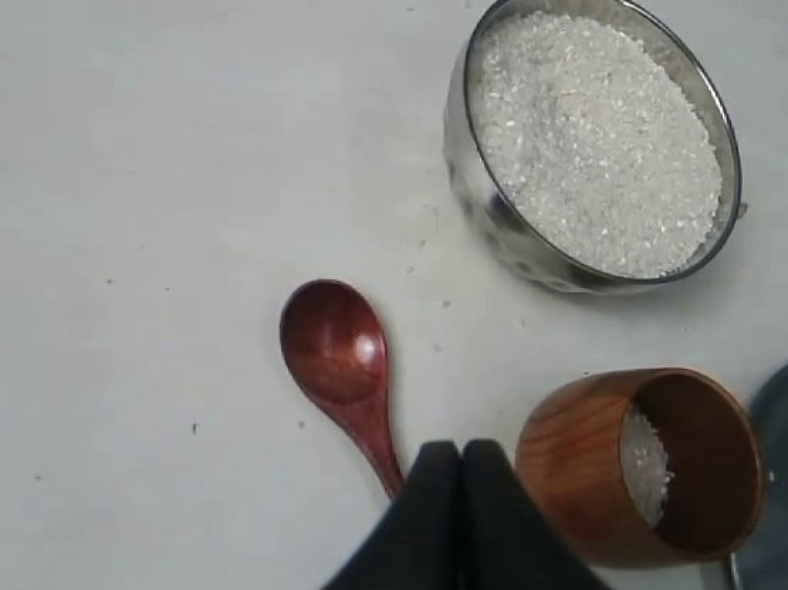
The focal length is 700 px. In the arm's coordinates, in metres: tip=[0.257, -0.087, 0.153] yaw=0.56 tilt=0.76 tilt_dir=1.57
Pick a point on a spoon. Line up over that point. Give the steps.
Spoon: pixel (340, 363)
Going straight down, the gripper lands at: (259, 497)
Gap right in the picture ≈ 0.026 m
Gap up in the picture ≈ 0.051 m
Picture right, in the arm's axes = (cos(yaw), sin(yaw)) = (cos(0.56), sin(0.56)) = (0.847, 0.531)
Picture up, in the arm's axes = (-sin(yaw), cos(yaw)) = (-0.531, 0.847)
Move = gap right × picture right + gap up × picture up = 0.026 × (0.847, 0.531) + 0.051 × (-0.531, 0.847) = (-0.005, 0.057) m
Goal = tip + move = (0.257, -0.087) + (-0.005, 0.057) = (0.252, -0.030) m
Length of the move = √((-0.005)² + 0.057²) = 0.057 m
Lined up before moving (within 0.02 m)? 0.057 ≥ 0.02, so no
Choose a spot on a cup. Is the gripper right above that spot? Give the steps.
Cup: pixel (648, 465)
Going straight down, the gripper lands at: (259, 497)
Gap right in the picture ≈ 0.155 m
Gap up in the picture ≈ 0.014 m
Picture right, in the arm's axes = (cos(yaw), sin(yaw)) = (cos(0.56), sin(0.56)) = (0.847, 0.531)
Picture up, in the arm's axes = (-sin(yaw), cos(yaw)) = (-0.531, 0.847)
Move = gap right × picture right + gap up × picture up = 0.155 × (0.847, 0.531) + 0.014 × (-0.531, 0.847) = (0.124, 0.094) m
Goal = tip + move = (0.257, -0.087) + (0.124, 0.094) = (0.381, 0.007) m
Length of the move = √(0.124² + 0.094²) = 0.156 m
Lined up (within 0.02 m)? 0.156 ≥ 0.02, so no
